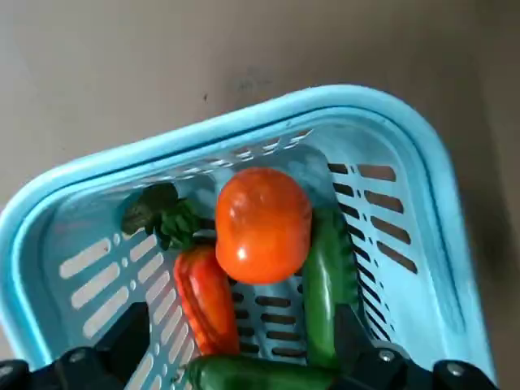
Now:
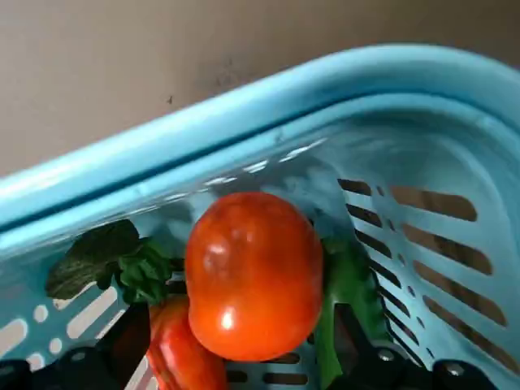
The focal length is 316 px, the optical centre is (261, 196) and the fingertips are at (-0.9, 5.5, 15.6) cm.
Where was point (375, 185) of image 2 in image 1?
[349, 165]
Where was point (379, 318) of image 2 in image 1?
[352, 269]
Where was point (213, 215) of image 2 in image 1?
[237, 180]
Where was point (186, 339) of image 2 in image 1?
[208, 273]
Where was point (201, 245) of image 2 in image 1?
[228, 200]
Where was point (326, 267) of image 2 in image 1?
[313, 225]
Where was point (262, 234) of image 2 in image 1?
[270, 195]
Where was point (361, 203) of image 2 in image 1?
[342, 180]
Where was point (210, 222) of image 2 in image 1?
[235, 185]
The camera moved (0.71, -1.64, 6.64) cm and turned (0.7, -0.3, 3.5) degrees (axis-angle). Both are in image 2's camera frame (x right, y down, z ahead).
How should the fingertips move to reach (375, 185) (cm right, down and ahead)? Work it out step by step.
In image 1: (349, 165)
Lens distortion: small
Without the rotation = (349, 165) rotated by (-0.7, 0.3, -3.5) degrees = (349, 163)
Shift in x = 349 - 375 = -26 px
Pixels from centre = 349 - 261 = 88 px
Depth = (focal length * move right - pixels from centre * move ahead) / shift = (316 * 0.71 - 88 * 6.64) / (-26) = (224.36 - 584.32) / (-26) = -359.96 / (-26) = 13.8 cm
Right of the camera = (x - centre x) * depth / focal length = (375 - 261) * 13.8 / 316 = 5.0 cm
Down from the camera = (y - centre y) * depth / focal length = (185 - 196) * 13.8 / 316 = -0.5 cm
Offset = (right, down, depth) - fingertips = (5.0, -0.5, 13.8) - (-0.9, 5.5, 15.6) = (5.9, -6.0, -1.8) cm
If I closed now, would that point be between the fingertips? no
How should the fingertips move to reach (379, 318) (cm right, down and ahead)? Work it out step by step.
In image 1: (352, 269)
Lens distortion: small
Without the rotation = (352, 269) rotated by (-0.7, 0.3, -3.5) degrees = (358, 267)
Shift in y = 267 - 318 = -51 px
Pixels from centre = 267 - 196 = 71 px
Depth = (focal length * move down - pixels from centre * move ahead) / shift = (316 * (-1.64) - 71 * 6.64) / (-51) = (-518.24 - 471.44) / (-51) = -989.68 / (-51) = 19.4 cm
Right of the camera ≈ 7.4 cm
Down from the camera ≈ 7.6 cm
Offset = (right, down, depth) - fingertips = (7.4, 7.6, 19.4) - (-0.9, 5.5, 15.6) = (8.3, 2.1, 3.8) cm
If I closed now, would that point be between the fingertips? no
